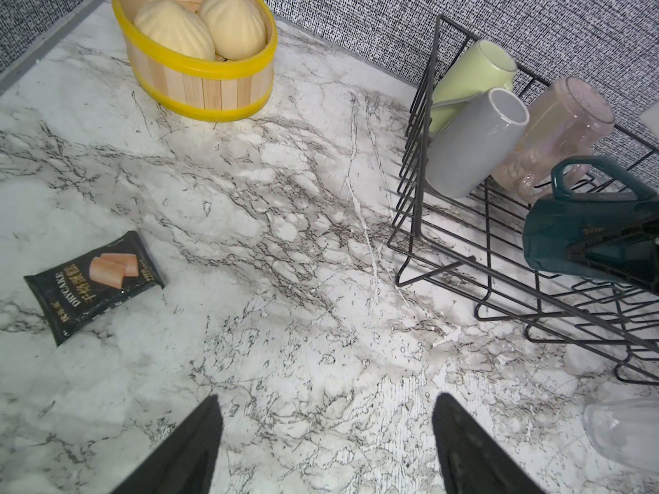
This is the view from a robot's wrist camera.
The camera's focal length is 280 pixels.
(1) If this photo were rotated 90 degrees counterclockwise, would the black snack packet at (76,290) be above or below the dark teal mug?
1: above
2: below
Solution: 2: below
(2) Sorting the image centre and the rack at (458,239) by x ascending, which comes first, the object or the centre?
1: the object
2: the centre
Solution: 2: the centre
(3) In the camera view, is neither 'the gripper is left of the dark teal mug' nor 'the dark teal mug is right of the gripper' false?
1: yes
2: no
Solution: 1: yes
